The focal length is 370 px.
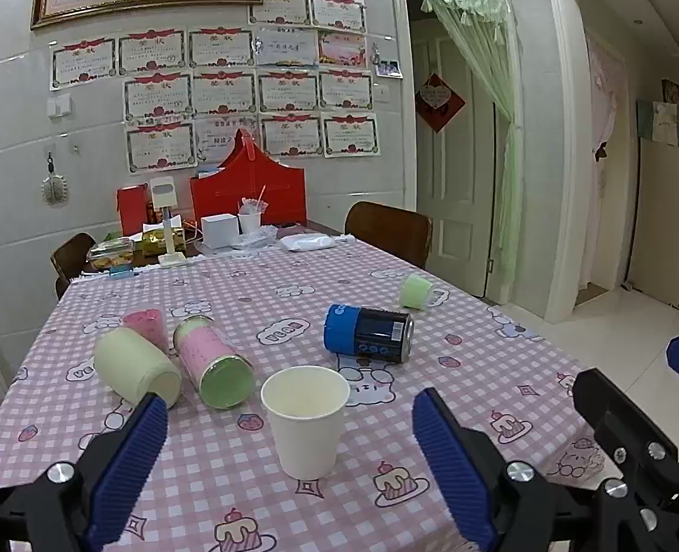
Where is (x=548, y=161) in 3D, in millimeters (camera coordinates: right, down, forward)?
(1332, -725, 2014)

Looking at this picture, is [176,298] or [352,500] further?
[176,298]

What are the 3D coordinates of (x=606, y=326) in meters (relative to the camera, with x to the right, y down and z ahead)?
(1.910, 0.316, 2.132)

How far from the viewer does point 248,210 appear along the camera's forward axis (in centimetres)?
112.2

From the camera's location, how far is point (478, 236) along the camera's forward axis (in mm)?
2488

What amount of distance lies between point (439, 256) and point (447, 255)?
0.07 meters

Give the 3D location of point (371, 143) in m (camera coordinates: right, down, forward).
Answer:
(0.161, -0.621, 1.682)

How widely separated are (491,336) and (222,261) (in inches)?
26.79

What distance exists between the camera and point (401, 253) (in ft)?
3.65

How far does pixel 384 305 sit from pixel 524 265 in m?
2.06

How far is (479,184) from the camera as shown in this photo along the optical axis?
2.38 m

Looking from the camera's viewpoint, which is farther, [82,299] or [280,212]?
[280,212]

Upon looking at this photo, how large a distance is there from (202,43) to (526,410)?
61.67 inches

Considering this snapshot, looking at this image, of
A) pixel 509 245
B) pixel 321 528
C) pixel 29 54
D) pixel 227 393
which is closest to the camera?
pixel 321 528

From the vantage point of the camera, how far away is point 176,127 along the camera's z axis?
1283mm

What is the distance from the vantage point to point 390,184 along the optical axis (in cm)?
178.9

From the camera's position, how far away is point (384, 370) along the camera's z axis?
0.48m

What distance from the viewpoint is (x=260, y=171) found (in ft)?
4.19

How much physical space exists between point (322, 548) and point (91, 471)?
237 mm

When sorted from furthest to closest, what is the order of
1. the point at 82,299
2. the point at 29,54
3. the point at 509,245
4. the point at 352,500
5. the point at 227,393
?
the point at 509,245 → the point at 29,54 → the point at 82,299 → the point at 227,393 → the point at 352,500

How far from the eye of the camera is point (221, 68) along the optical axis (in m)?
1.29

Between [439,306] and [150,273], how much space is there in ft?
2.22

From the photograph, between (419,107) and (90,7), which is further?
(419,107)
